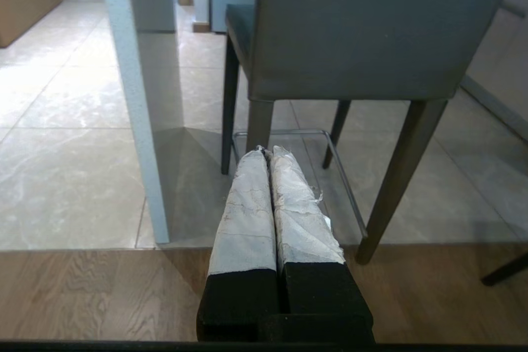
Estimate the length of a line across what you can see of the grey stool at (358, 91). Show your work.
Real size ≈ 50.4 cm
Endpoints: (227, 25), (434, 130)
Apparent size = √((434 - 227)² + (130 - 25)²) = 232 px
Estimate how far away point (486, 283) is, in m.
0.908
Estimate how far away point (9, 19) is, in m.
1.939
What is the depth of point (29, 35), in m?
2.064
